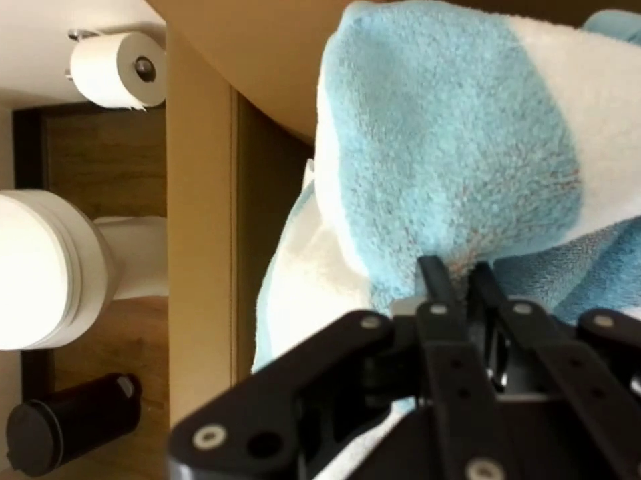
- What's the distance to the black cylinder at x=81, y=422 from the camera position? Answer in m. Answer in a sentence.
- The camera is separated from the black cylinder at x=81, y=422 by 1.372 meters.
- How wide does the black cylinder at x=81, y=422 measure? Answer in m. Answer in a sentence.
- The true width of the black cylinder at x=81, y=422 is 0.190 meters.
